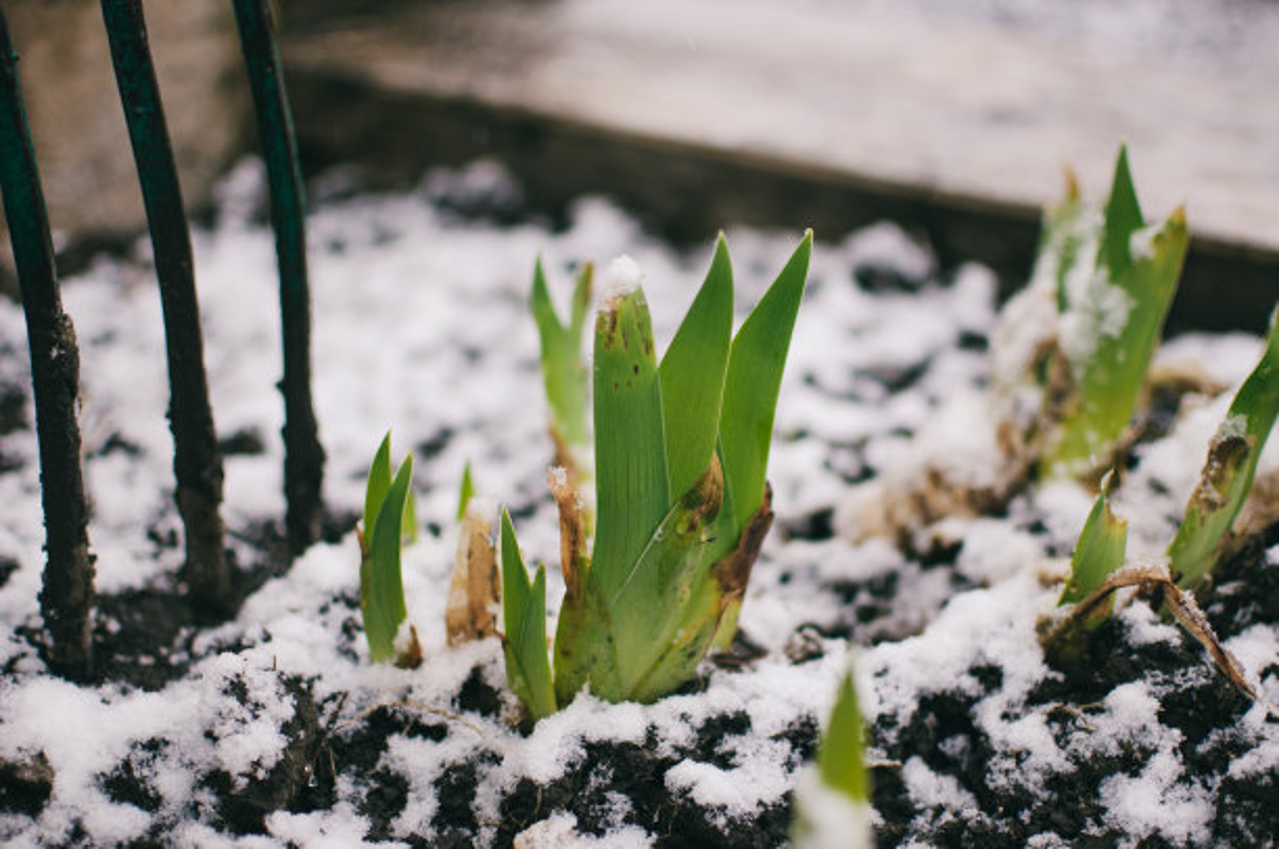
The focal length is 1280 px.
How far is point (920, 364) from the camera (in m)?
0.538
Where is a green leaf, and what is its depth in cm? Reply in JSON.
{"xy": [1114, 331], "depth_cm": 38.7}
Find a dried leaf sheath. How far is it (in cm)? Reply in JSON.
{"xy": [473, 580], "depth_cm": 34.7}
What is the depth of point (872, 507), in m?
0.446
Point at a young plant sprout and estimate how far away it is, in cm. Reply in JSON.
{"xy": [657, 496], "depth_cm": 30.8}
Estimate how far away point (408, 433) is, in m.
0.494
